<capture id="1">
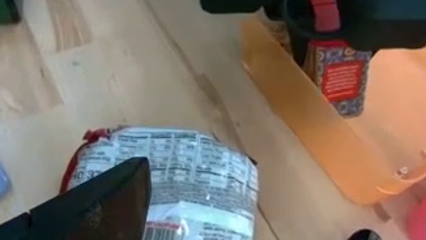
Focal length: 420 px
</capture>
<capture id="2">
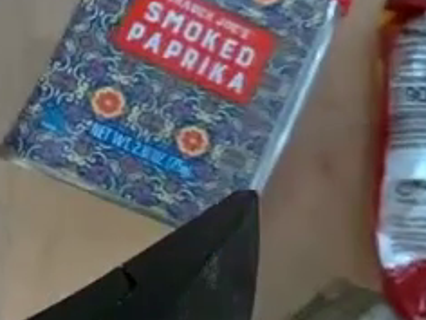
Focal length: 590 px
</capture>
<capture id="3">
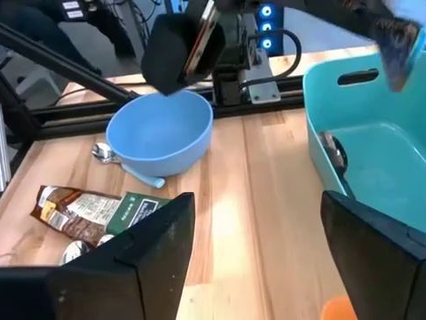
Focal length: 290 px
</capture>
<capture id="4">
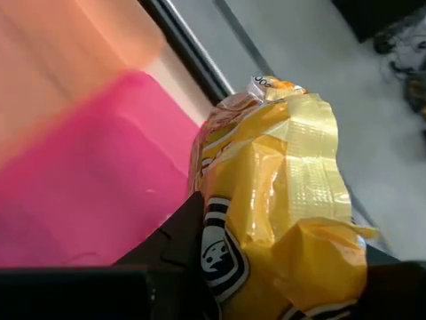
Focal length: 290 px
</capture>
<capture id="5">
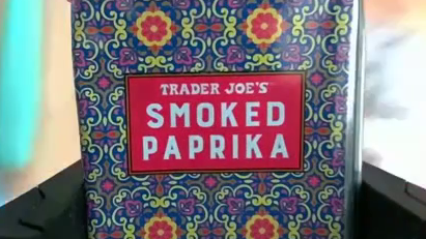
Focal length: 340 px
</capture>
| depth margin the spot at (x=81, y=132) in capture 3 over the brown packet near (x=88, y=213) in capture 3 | 13.1 cm. |
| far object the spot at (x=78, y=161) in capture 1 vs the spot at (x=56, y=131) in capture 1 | The spot at (x=56, y=131) in capture 1. |
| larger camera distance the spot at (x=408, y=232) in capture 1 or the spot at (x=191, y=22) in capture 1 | The spot at (x=191, y=22) in capture 1. |
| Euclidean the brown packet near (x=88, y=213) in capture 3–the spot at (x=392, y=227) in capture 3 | 39.1 cm. |
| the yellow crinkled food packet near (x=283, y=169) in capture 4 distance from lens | 7.0 cm. |
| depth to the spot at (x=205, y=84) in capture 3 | 57.3 cm. |
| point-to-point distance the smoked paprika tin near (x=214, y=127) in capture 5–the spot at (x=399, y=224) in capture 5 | 3.9 cm. |
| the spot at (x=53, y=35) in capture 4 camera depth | 27.5 cm. |
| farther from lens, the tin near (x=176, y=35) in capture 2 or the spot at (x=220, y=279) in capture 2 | The tin near (x=176, y=35) in capture 2. |
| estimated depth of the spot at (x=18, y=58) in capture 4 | 25.5 cm. |
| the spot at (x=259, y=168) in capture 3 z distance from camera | 41.7 cm. |
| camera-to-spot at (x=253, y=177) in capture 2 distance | 15.6 cm. |
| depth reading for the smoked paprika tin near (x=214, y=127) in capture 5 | 7.1 cm. |
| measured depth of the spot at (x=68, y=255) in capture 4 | 23.9 cm. |
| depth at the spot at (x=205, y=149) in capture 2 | 15.5 cm. |
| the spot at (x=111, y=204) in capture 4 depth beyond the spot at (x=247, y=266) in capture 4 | 20.3 cm. |
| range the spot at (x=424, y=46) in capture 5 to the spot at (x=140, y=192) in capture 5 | 24.0 cm. |
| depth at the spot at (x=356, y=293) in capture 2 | 17.7 cm. |
